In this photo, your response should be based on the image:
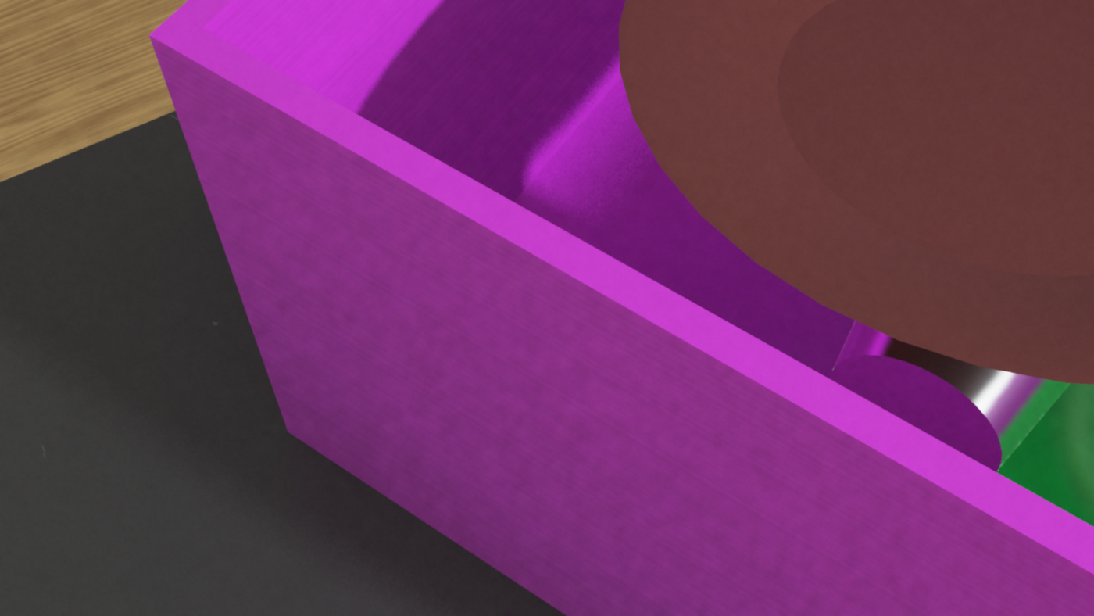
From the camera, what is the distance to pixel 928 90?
0.423m

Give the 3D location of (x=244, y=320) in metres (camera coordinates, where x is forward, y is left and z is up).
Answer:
(0.578, 0.122, -0.005)

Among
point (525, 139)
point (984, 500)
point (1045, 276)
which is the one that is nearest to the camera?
point (984, 500)

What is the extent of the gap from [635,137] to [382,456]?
7.81 inches

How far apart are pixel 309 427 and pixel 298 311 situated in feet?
0.309

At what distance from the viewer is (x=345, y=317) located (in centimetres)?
42.7

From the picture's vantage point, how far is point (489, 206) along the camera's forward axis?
335 mm

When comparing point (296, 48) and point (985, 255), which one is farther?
point (296, 48)

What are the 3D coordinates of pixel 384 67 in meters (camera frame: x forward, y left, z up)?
(0.455, 0.052, 0.076)

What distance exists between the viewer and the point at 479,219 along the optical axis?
333mm

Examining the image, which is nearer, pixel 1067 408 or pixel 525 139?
pixel 1067 408

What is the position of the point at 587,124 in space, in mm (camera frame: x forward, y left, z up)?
(626, -18, 80)

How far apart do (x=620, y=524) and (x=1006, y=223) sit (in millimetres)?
137

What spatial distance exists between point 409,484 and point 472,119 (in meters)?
0.135

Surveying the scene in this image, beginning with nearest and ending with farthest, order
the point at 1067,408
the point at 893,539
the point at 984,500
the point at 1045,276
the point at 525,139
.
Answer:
the point at 984,500
the point at 893,539
the point at 1045,276
the point at 1067,408
the point at 525,139

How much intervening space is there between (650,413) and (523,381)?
0.045 m

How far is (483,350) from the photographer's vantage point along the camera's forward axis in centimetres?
38.4

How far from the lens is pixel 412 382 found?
433 millimetres

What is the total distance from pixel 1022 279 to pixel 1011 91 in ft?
0.255

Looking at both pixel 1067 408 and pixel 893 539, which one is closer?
pixel 893 539

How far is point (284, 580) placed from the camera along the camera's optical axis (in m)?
0.519

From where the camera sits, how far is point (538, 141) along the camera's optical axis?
23.44 inches

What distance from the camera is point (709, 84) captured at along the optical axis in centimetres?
40.7
